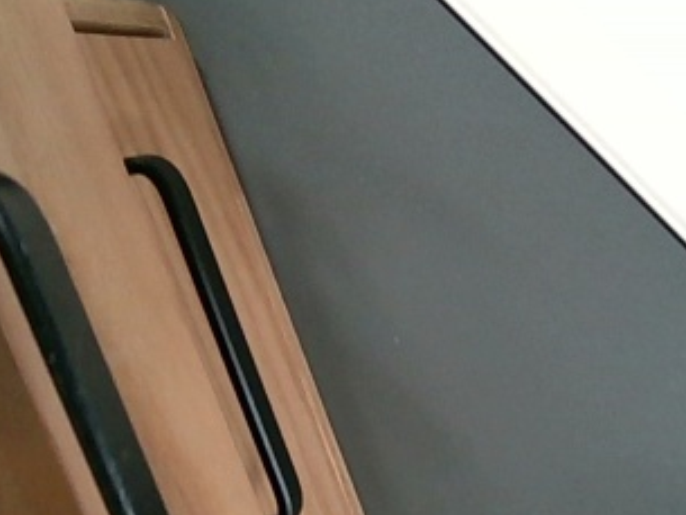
Query: how about pixel (423, 100), is it farther than 99 cm from the camera
Return a boolean.
Result: false
Query: how about pixel (360, 300), is it farther than 90 cm from the camera
Return a boolean.
Result: false
Query: how about pixel (151, 457), is it farther than 10 cm from the camera
Return a boolean.
Result: true
Query: how about pixel (66, 493), is it farther than 60 cm from the camera
Return a boolean.
Result: false
Query: how about pixel (5, 441), is it farther than 11 cm from the camera
Return a boolean.
Result: true
Query: how about pixel (493, 82), is it farther than 30 cm from the camera
Return a boolean.
Result: true
Query: From the camera, how far is pixel (131, 331)?
Result: 28.2 cm
